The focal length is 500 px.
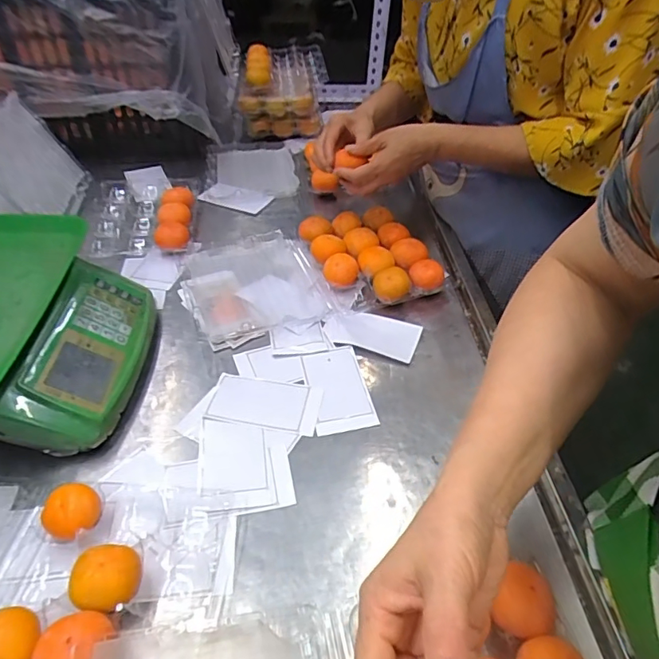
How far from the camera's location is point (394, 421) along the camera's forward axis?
0.552 m

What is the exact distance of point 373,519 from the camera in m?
0.470

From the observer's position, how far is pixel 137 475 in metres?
0.478

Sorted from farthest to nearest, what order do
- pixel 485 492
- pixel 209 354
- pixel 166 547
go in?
pixel 209 354
pixel 166 547
pixel 485 492

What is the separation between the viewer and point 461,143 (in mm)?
661

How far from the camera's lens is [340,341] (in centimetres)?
63.3

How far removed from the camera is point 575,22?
0.562m

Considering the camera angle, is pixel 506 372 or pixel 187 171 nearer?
pixel 506 372

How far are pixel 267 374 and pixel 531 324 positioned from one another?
1.099ft

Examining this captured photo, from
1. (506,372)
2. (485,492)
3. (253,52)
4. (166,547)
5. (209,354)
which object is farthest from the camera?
(253,52)

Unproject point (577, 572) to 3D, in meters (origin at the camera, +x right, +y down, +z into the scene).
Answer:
(0.212, 0.208, 0.429)

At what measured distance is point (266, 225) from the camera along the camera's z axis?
0.819 meters

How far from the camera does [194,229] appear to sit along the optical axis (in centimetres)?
77.6

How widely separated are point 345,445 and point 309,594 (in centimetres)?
15.4

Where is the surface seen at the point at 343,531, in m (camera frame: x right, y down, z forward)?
(0.013, 0.185, 0.462)

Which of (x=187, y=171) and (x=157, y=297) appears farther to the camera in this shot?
(x=187, y=171)

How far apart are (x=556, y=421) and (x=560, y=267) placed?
11.4 centimetres

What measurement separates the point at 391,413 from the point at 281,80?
0.704 meters

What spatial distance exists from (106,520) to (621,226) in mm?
465

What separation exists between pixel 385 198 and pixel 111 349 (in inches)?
22.05

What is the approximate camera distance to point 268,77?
93.7 centimetres

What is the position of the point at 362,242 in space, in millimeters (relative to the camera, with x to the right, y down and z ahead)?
(49, -126, 728)

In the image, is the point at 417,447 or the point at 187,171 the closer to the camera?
the point at 417,447
